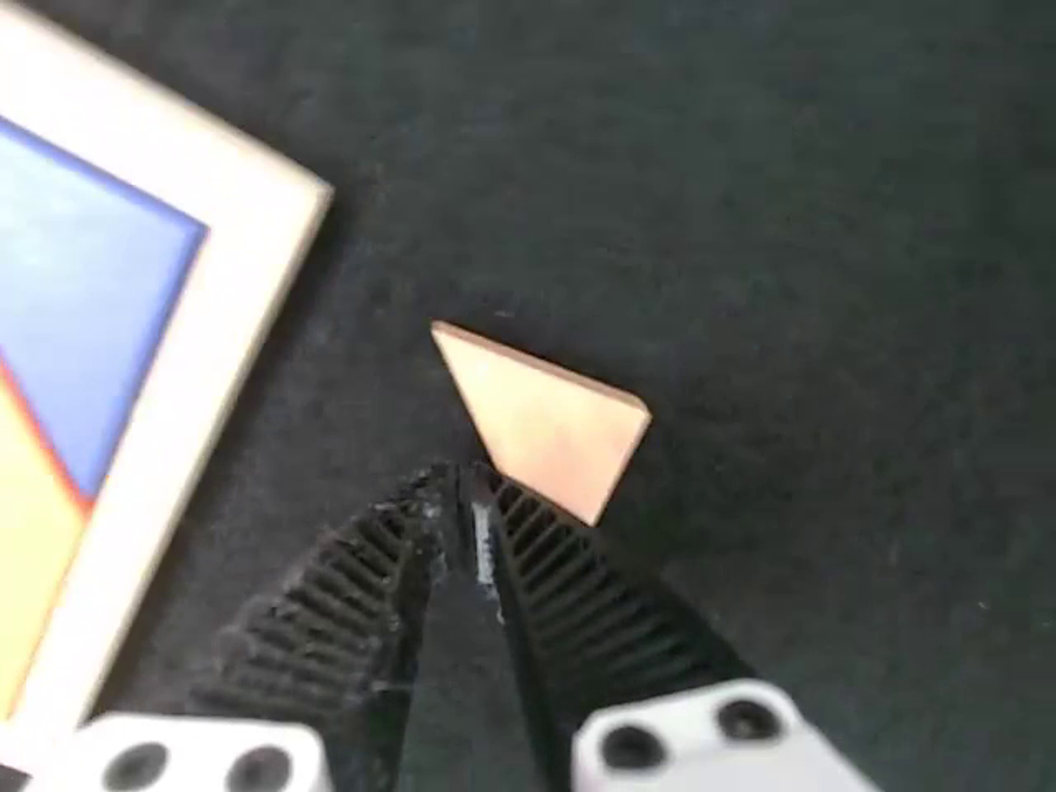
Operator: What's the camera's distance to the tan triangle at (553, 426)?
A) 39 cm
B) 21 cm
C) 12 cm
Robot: C
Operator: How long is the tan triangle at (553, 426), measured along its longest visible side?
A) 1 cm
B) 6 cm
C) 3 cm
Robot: C
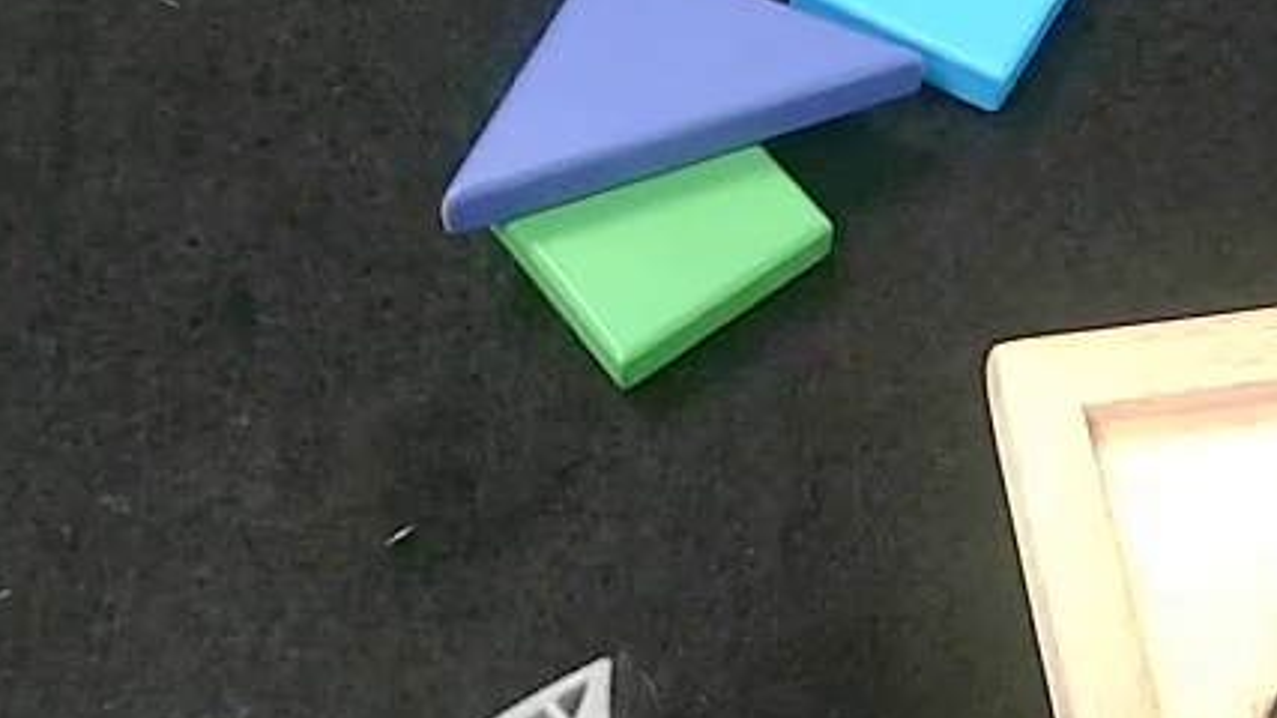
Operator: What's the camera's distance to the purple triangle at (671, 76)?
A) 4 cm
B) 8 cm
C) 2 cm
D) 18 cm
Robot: D
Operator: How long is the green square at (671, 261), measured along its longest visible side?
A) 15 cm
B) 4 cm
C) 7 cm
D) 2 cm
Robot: B
